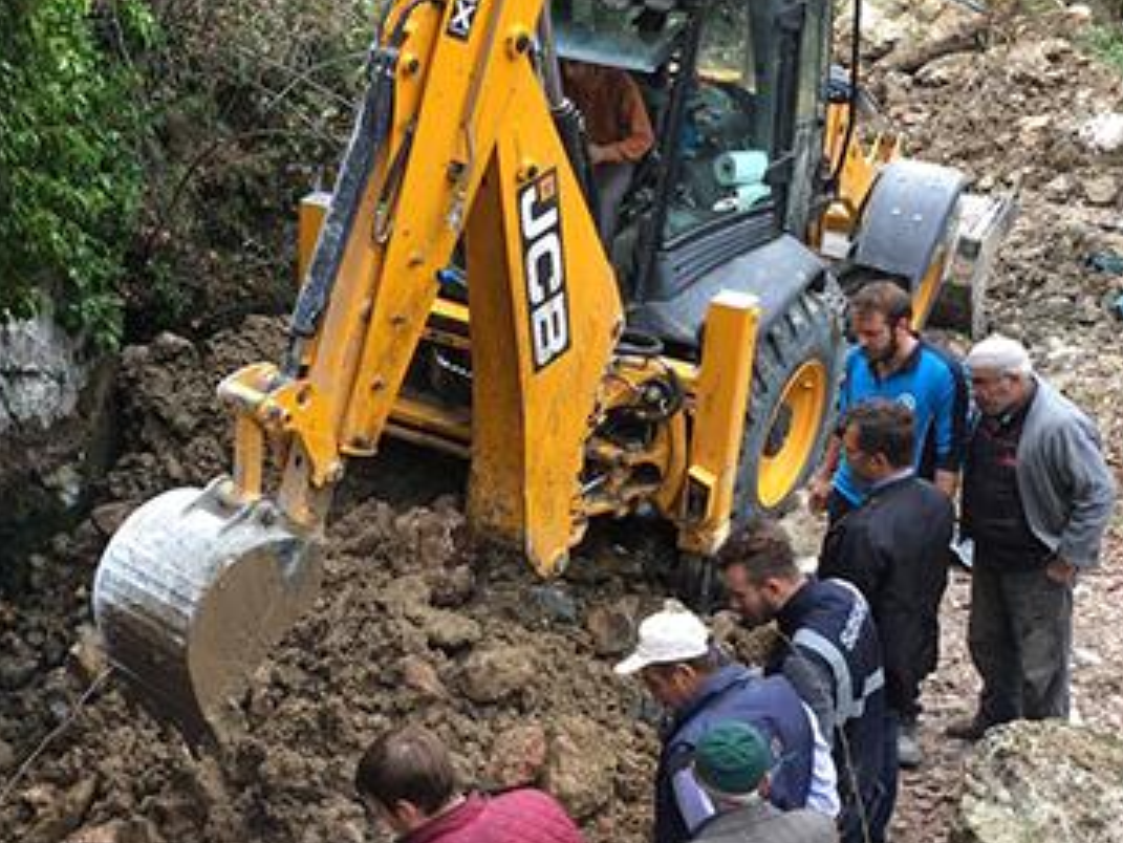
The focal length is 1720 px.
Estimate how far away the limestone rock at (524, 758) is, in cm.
580.1
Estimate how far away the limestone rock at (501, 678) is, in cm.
614.1
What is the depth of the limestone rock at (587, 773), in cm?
594.5
